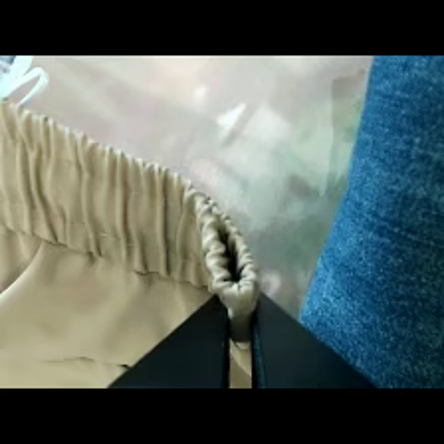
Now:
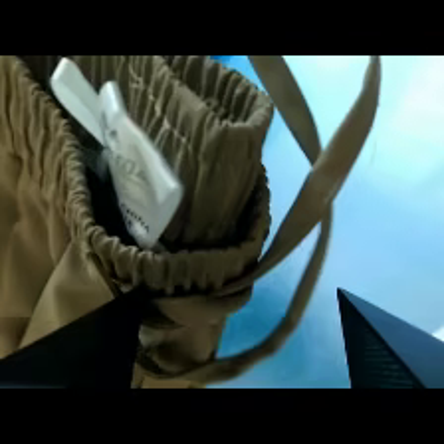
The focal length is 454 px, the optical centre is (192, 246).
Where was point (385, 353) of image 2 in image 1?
on the gripper
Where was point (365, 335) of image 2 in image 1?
on the gripper
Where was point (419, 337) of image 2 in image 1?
on the gripper
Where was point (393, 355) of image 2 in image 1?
on the gripper
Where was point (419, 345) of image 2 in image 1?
on the gripper
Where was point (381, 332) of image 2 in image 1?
on the gripper
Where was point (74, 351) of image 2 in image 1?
on the gripper
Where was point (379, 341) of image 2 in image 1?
on the gripper
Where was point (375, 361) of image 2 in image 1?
on the gripper
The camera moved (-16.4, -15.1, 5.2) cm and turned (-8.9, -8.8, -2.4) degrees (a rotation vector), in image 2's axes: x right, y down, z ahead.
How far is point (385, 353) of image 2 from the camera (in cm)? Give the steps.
In image 1: it moves with the camera, so can't triangulate
Estimated depth ≈ 12.5 cm
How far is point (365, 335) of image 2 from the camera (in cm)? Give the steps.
In image 1: it moves with the camera, so can't triangulate
Estimated depth ≈ 13.8 cm
